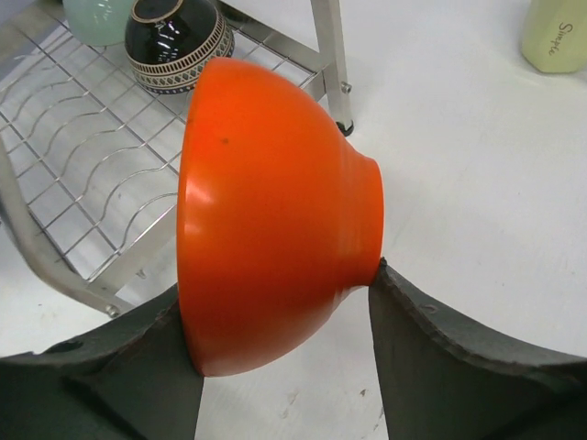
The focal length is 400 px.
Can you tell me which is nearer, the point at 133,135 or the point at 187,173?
the point at 187,173

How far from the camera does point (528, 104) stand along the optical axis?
38.1 cm

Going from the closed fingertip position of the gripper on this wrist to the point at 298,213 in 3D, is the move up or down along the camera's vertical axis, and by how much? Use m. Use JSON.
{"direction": "up", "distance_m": 0.021}

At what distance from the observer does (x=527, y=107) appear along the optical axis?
14.96 inches

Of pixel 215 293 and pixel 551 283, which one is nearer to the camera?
pixel 215 293

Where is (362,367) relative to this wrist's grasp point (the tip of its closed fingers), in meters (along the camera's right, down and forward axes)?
(0.054, 0.094, 0.153)

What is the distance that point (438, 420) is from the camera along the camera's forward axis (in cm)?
7.4

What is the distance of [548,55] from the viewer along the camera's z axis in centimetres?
36.9

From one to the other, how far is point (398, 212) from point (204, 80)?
0.907ft

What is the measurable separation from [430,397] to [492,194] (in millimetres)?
311

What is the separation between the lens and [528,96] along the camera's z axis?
38.5 centimetres

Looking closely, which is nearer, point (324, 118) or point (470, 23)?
point (324, 118)

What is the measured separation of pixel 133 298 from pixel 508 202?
1.132 ft

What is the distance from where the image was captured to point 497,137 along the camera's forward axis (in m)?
0.37

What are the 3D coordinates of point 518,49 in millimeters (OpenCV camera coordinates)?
(237, -179, 413)

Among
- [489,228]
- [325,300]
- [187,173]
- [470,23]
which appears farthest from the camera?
[470,23]

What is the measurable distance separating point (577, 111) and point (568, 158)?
5.5cm

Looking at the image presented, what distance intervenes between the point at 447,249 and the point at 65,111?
1.343ft

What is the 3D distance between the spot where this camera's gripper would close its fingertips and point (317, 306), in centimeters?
3.5

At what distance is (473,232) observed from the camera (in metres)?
0.33

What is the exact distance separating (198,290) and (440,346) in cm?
5.6

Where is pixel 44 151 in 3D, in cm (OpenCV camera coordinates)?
(-25.1, -6.9, 39.8)

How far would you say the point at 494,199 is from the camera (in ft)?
1.13

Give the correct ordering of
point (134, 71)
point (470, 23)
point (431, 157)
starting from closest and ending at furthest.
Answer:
point (431, 157) < point (134, 71) < point (470, 23)

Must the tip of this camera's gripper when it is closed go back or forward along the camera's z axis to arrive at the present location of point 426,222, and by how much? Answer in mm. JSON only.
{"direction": "forward", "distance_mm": 196}

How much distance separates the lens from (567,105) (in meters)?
0.37

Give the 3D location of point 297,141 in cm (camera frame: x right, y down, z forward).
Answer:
(0.1, -2.1, 10.9)
